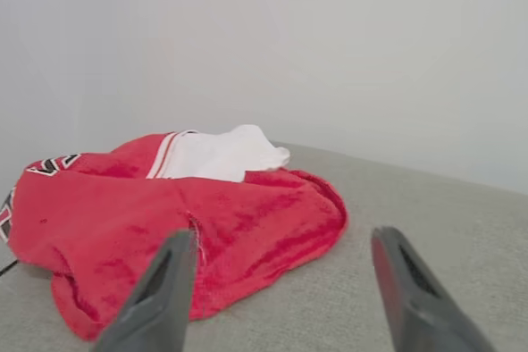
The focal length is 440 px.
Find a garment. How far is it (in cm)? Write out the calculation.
Pixel: (92, 215)
Opposite edges: (24, 262), (334, 189)
Apparent span = √((334 − 24)² + (262 − 189)²) = 318 px
Real span ≈ 24.2 cm
Depth = focal length × real span ÷ apparent span = 440 × 24.2 ÷ 318 = 33.5 cm
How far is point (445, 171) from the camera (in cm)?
65.1
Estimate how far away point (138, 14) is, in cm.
68.7
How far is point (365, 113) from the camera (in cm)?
65.0
